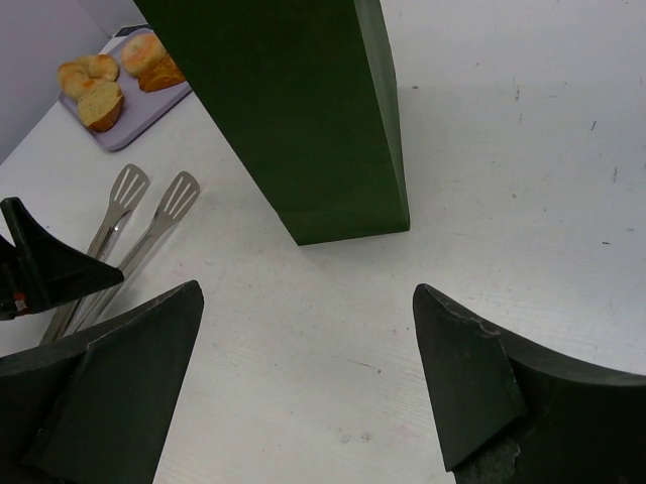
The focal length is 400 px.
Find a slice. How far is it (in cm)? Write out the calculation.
Position in the image: (102, 103)
Opposite edges: (80, 119), (122, 97)
Size in the image = √((122 − 80)² + (119 − 97)²) = 47 px
Actual size ≈ 7.9 cm
Depth = focal length × actual size ÷ size in the image = 400 × 7.9 ÷ 47 = 67.2 cm
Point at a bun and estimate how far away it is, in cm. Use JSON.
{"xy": [144, 50], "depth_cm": 67.8}
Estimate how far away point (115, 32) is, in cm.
87.5
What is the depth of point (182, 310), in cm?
13.1
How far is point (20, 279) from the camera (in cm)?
33.7
